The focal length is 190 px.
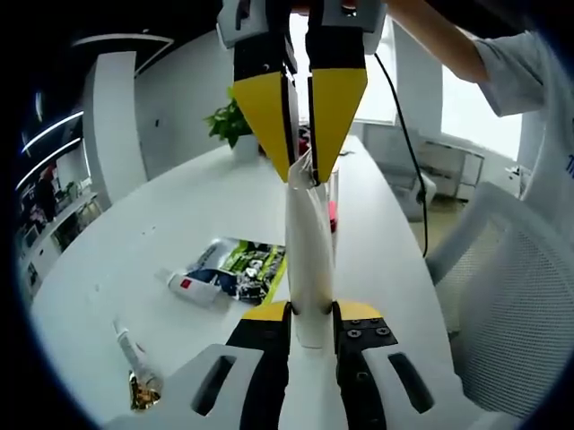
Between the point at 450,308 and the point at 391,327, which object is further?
the point at 450,308

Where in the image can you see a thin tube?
[130, 347]

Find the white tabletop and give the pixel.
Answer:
(134, 243)

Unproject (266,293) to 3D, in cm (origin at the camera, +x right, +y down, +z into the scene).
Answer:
(-5.1, 9.3, 22.9)

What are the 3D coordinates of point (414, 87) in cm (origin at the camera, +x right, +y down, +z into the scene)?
(127.2, -157.2, 154.2)

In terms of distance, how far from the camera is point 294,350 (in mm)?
165

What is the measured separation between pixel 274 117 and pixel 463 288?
1.026 ft

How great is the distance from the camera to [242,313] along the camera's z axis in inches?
7.99

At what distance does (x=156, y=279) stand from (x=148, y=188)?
2.328ft

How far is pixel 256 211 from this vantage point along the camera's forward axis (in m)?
0.413

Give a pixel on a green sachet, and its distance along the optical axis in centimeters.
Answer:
[247,267], 26.6 centimeters

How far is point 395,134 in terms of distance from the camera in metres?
1.223

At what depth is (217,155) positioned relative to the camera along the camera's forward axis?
3.534 feet

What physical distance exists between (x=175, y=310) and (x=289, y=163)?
0.256 metres

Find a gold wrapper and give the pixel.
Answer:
(144, 391)

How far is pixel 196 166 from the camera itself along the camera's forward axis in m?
0.879

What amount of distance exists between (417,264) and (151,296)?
423 mm

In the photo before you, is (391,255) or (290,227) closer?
(290,227)

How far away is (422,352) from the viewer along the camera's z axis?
0.142 meters

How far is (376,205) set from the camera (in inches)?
16.66
